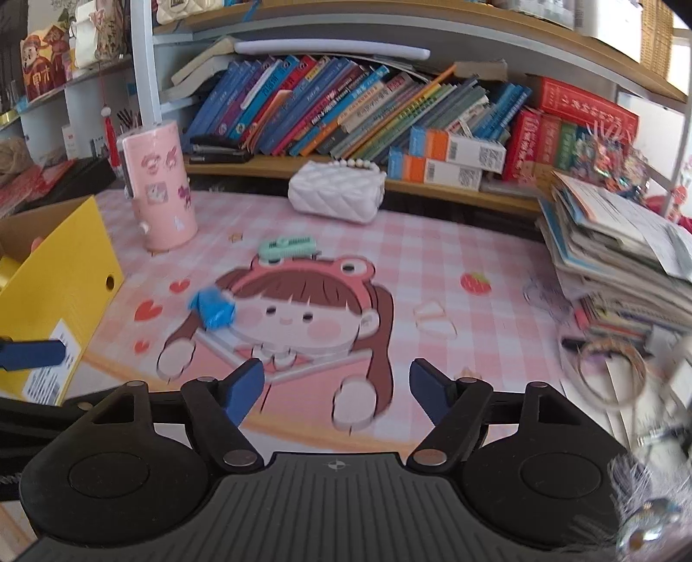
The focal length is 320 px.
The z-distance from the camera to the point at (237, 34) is 45.6 centimetres.
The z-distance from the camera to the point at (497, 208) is 43.7 centimetres.
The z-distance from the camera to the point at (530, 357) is 26.0 centimetres.
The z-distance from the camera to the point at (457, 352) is 26.9 centimetres.
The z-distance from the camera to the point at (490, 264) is 37.3 centimetres.
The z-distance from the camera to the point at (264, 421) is 21.9 centimetres.
